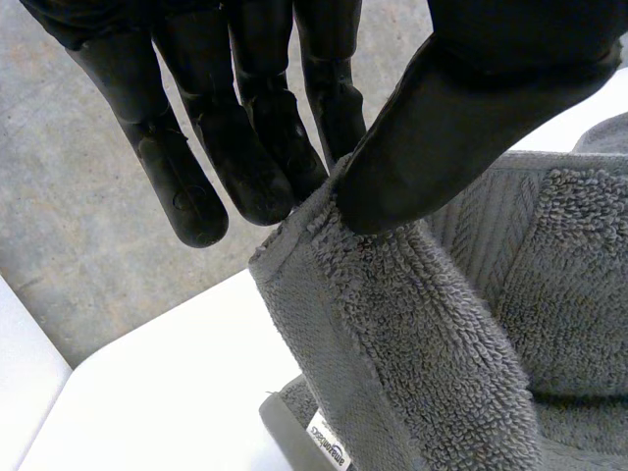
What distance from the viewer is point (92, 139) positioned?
0.55 m

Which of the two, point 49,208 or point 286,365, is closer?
point 286,365

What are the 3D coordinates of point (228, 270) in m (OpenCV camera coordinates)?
(-0.145, 0.053, 0.646)

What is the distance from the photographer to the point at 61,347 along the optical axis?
57.7cm

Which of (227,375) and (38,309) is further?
(38,309)

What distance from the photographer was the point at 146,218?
592mm

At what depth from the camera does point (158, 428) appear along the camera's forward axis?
344mm

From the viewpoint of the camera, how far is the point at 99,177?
56.2 cm

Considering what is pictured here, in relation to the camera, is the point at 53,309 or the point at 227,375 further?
the point at 53,309

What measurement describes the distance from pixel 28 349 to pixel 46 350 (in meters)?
0.04

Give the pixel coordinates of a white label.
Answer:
(326,448)

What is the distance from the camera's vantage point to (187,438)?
316 mm

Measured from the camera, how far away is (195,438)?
12.31 inches

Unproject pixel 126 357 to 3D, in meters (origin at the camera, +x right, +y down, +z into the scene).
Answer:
(-0.256, 0.161, 0.518)

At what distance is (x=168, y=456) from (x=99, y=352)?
34.4 cm

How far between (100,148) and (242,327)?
343 mm

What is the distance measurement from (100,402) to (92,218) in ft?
0.89

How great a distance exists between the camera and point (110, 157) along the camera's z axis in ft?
1.85
